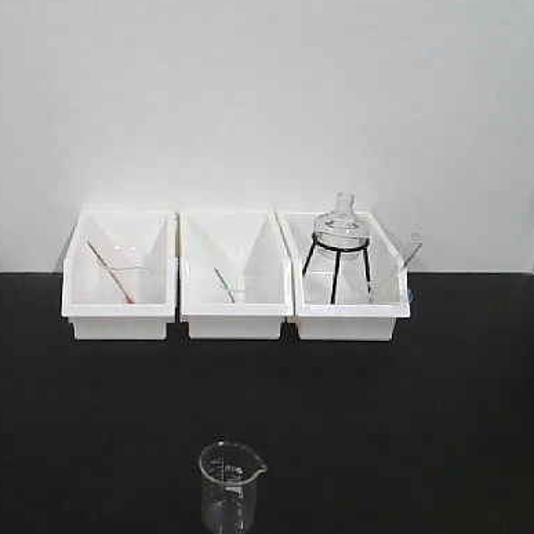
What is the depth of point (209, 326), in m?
0.95
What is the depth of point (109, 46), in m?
1.00
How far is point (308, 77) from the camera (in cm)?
102.4
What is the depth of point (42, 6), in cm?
98.2
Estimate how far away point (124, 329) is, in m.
0.95
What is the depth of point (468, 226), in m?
1.13
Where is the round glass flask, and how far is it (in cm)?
(342, 235), 96.7 cm
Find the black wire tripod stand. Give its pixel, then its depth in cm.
(364, 247), 105.0 cm
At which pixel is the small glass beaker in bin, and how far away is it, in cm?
(126, 258), 111.5 cm
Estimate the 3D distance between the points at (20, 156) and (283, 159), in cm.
41.4
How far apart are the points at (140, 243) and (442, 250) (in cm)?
50.9
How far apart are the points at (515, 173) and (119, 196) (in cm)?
63.8
